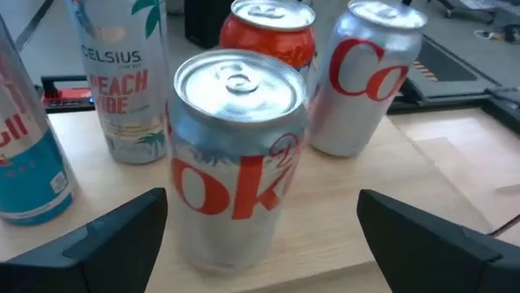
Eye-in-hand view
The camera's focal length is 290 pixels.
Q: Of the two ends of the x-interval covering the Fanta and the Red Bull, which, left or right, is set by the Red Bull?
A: left
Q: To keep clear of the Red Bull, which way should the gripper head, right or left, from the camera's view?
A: right
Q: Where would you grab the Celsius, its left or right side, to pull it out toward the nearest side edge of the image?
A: left
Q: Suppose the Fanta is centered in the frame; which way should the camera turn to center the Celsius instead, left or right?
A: left
